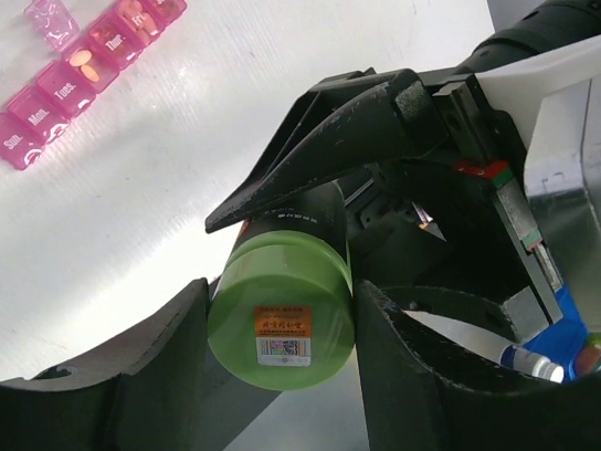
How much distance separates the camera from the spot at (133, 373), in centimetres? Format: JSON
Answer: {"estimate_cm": 7.0}
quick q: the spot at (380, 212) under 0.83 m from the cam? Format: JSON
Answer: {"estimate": true}
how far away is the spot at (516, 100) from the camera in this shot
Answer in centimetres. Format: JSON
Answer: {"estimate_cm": 11.6}
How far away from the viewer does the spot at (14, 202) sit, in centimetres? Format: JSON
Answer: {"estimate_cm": 34.0}
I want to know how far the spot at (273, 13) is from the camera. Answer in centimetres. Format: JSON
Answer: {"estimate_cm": 44.4}
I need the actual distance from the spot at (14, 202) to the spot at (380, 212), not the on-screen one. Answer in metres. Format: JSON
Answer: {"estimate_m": 0.394}
